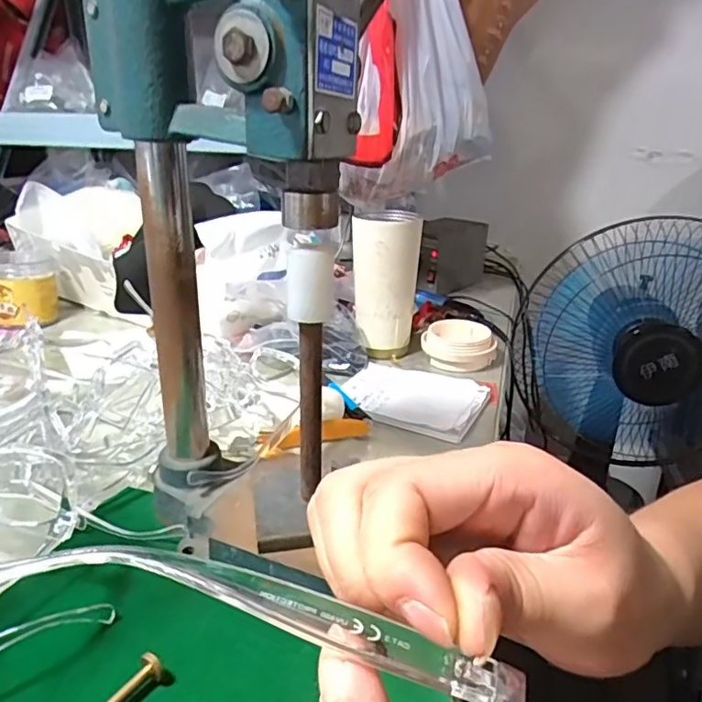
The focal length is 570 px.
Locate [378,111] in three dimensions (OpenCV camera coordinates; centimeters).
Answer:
(3.1, -27.9, 66.0)

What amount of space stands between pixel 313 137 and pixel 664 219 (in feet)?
1.957

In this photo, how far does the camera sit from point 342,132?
0.289 m

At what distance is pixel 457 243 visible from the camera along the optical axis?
1.021m

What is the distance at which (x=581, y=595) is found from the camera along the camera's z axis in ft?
0.494

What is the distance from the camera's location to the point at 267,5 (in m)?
0.248

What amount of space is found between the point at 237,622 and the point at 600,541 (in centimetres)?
23.5

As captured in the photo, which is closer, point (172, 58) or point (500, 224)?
point (172, 58)

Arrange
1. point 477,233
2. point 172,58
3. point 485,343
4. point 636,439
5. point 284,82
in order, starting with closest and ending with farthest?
point 284,82, point 172,58, point 485,343, point 636,439, point 477,233

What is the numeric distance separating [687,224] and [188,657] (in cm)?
71.7

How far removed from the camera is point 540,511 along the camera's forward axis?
0.517 ft

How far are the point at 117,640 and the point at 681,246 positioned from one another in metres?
0.758

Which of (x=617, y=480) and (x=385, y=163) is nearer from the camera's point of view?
(x=385, y=163)

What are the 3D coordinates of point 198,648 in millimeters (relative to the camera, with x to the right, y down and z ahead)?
(-84, 164, 312)

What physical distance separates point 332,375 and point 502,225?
869mm

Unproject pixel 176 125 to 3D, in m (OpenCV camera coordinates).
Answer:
(-0.095, -0.123, 0.308)

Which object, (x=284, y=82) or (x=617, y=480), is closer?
(x=284, y=82)

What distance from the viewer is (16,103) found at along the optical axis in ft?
3.286

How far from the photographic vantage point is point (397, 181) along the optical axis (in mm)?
732

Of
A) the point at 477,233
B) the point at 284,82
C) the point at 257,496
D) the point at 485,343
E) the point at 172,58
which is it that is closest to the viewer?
the point at 284,82

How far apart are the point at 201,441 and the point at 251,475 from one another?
44mm

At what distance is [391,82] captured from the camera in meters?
0.652

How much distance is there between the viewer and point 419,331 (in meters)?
0.765
